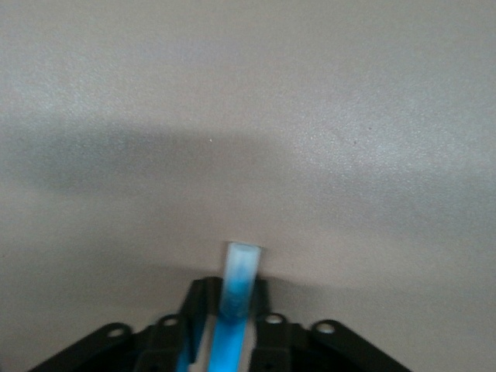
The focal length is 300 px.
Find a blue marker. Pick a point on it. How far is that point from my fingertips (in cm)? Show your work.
Where the fingertips would meet: pixel (230, 296), depth ≈ 16.4 cm
Blue marker: pixel (243, 256), depth ≈ 14.9 cm
Ahead = object depth - fingertip depth = 14.9 - 16.4 = -1.5 cm
Right of the fingertips ≈ 0.8 cm
Down from the fingertips ≈ -2.6 cm
Total distance = √(ahead² + right² + down²) = √((-1.5)² + 0.8² + (-2.6)²) = 3.1 cm
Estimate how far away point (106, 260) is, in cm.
15.7
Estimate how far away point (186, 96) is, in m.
0.146
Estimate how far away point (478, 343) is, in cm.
16.2
